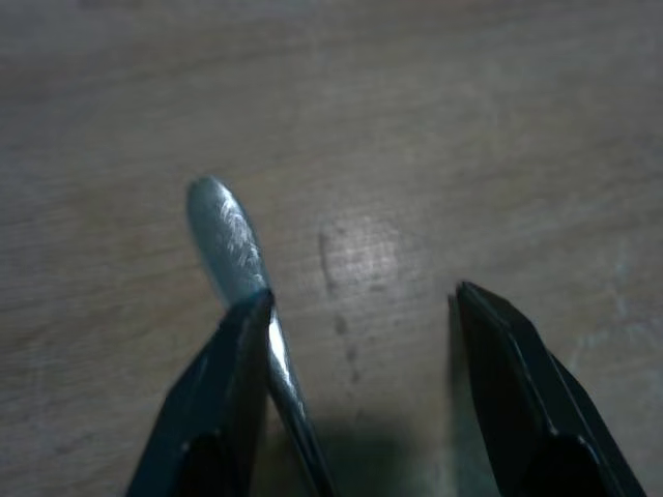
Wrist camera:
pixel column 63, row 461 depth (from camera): 9.8 centimetres
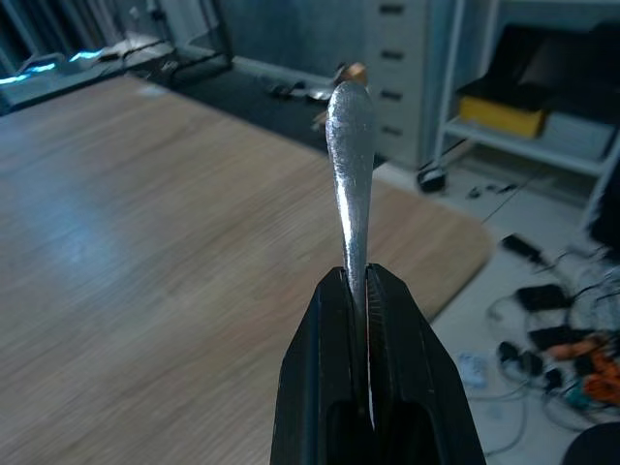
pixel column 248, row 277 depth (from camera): 23.9 centimetres
